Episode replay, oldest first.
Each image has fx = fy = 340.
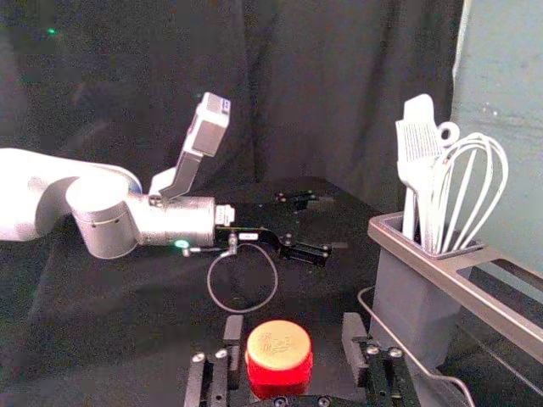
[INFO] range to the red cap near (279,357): 14.2 cm
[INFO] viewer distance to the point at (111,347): 36.0 cm
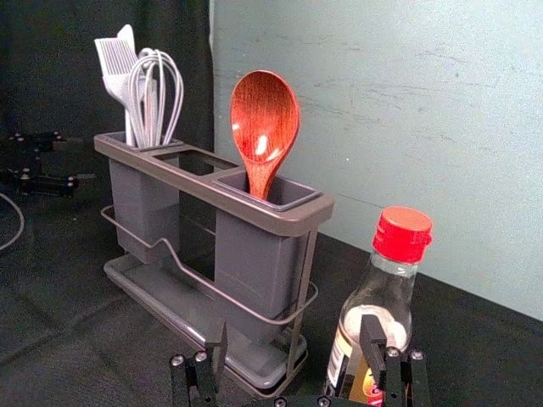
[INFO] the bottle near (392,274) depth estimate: 19.7 cm
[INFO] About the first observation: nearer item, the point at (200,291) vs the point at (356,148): The point at (200,291)
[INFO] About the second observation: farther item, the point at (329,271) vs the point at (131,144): The point at (329,271)
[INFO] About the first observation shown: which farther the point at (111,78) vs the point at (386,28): The point at (386,28)
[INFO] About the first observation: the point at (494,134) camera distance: 73.3 cm
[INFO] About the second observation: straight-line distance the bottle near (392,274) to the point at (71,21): 83.7 cm
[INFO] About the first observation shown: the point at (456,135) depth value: 25.3 cm
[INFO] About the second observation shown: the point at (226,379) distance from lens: 27.5 cm
